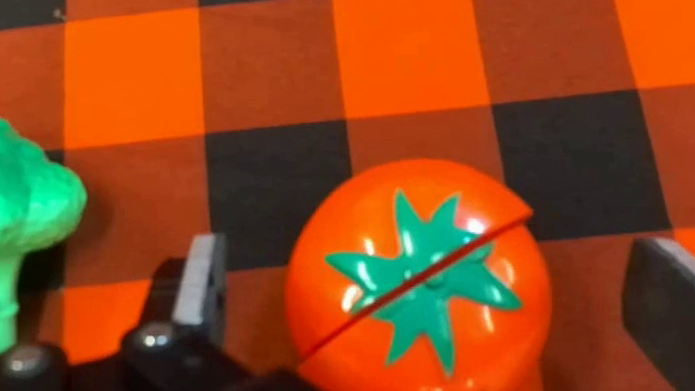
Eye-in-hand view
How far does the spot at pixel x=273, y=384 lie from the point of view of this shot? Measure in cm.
Approx. 9.7 centimeters
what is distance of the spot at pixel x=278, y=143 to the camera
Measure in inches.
Approx. 8.1 inches
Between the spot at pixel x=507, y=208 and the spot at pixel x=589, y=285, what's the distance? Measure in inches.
Approx. 2.2 inches
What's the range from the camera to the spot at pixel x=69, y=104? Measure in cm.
Approx. 20.7 centimeters
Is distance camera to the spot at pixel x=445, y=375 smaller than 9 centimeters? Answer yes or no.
No
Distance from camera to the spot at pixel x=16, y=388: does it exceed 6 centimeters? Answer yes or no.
Yes
